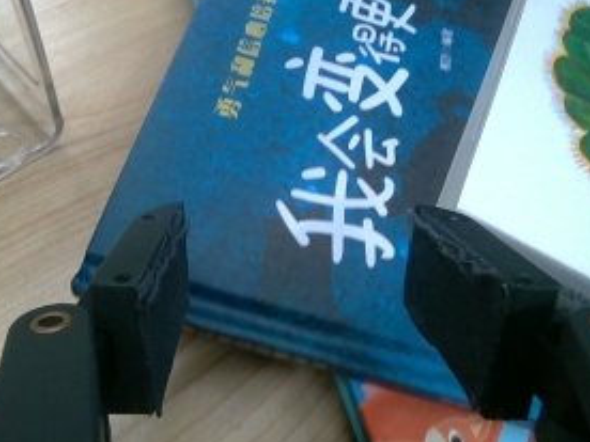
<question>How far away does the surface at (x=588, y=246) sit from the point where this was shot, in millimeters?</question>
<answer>~127 millimeters.</answer>
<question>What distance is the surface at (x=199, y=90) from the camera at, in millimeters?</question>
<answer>~143 millimeters.</answer>
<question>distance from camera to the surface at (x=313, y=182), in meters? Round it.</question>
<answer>~0.14 meters.</answer>
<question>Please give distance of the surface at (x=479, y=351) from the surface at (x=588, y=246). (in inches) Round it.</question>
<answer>~3 inches.</answer>
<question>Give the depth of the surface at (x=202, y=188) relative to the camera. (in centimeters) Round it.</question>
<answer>~13 centimeters.</answer>
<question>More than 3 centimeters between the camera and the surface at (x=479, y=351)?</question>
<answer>Yes.</answer>
